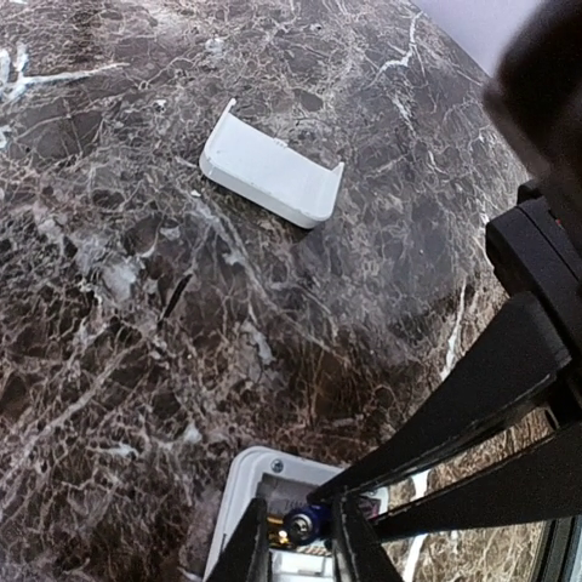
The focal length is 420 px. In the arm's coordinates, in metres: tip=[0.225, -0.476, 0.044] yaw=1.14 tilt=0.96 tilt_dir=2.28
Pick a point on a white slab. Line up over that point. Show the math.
White slab: pixel (250, 163)
Going straight down, the gripper lands at: (302, 512)
Gap right in the image ≈ -0.008 m
Gap up in the image ≈ 0.121 m
Image right, in the arm's axes = (cos(yaw), sin(yaw)) = (cos(1.14), sin(1.14)) = (0.418, 0.909)
Image up, in the arm's axes = (-sin(yaw), cos(yaw)) = (-0.909, 0.418)
Move = gap right * image right + gap up * image up = -0.008 * (0.418, 0.909) + 0.121 * (-0.909, 0.418) = (-0.113, 0.043) m
Target = tip + move = (0.225, -0.476) + (-0.113, 0.043) = (0.112, -0.433) m
Distance to move = sqrt((-0.113)^2 + 0.043^2) = 0.121 m
Already lined up (within 0.02 m)? 0.121 >= 0.02, so no
